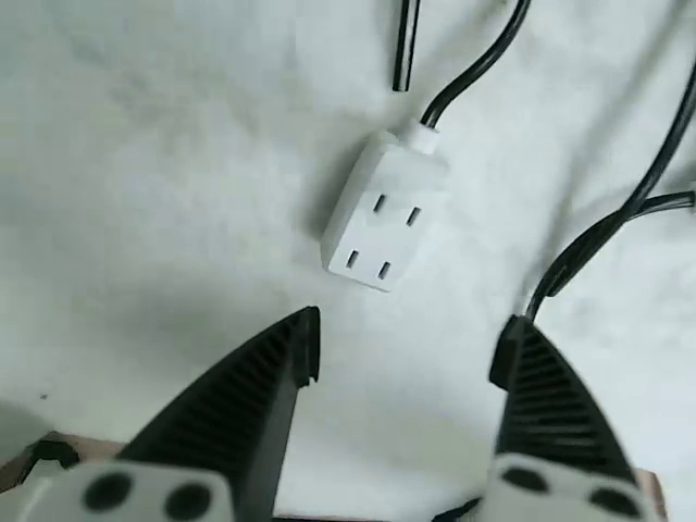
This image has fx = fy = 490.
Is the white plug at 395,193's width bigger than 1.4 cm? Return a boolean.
True
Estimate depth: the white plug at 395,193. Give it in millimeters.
159 mm
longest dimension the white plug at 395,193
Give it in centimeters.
5.6 cm
